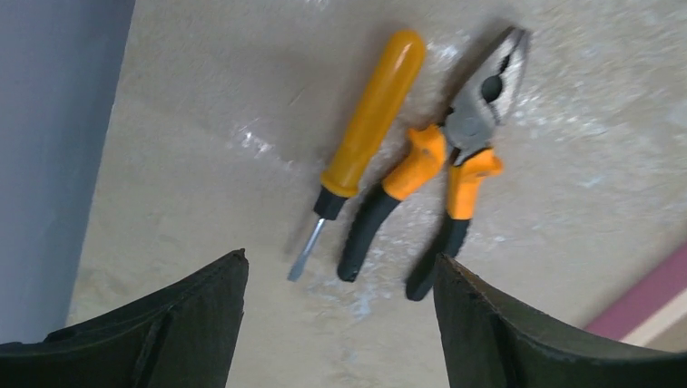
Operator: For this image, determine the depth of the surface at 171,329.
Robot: 8.7 cm.
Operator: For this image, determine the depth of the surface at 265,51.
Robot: 16.2 cm.
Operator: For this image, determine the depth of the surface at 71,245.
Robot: 21.6 cm.
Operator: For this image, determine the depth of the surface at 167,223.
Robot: 20.6 cm.
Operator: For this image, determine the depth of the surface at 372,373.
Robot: 26.0 cm.
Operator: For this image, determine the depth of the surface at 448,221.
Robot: 19.1 cm.
